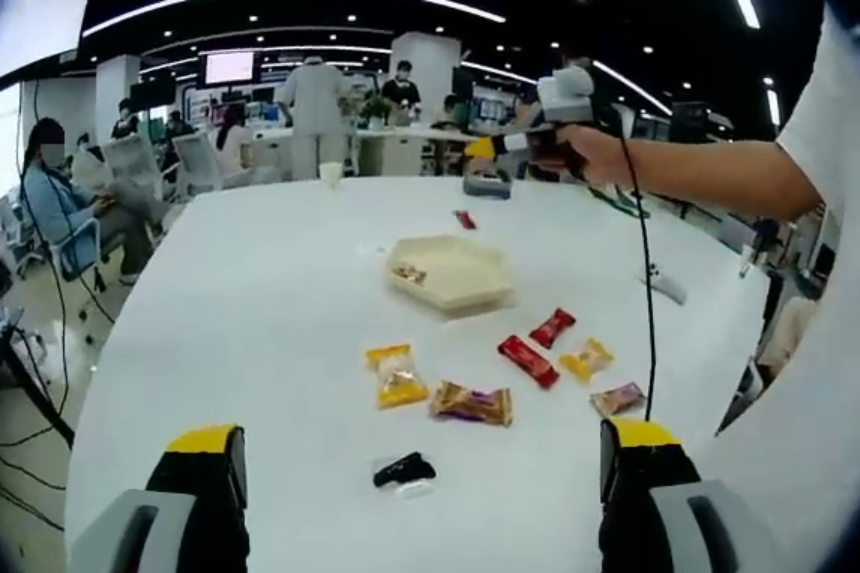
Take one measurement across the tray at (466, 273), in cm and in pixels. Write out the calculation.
True size ≈ 20.3 cm
Edges: (387, 273), (508, 273)
Size in pixels = 508 - 387 = 121 px
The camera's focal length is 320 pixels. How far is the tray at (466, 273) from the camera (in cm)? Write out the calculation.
Distance = focal length · true size / size in pixels = 320 · 20.3 / 121 = 53.7 cm
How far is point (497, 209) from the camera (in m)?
0.921
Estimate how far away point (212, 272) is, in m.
0.481
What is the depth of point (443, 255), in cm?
59.0
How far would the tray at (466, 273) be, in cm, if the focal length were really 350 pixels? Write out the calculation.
Distance = focal length · true size / size in pixels = 350 · 20.3 / 121 = 58.7 cm
